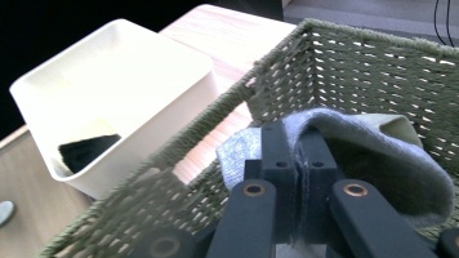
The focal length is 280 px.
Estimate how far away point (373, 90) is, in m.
0.25
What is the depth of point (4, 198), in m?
0.37
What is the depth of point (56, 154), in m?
0.31
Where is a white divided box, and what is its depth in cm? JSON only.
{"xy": [126, 85], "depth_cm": 45.4}
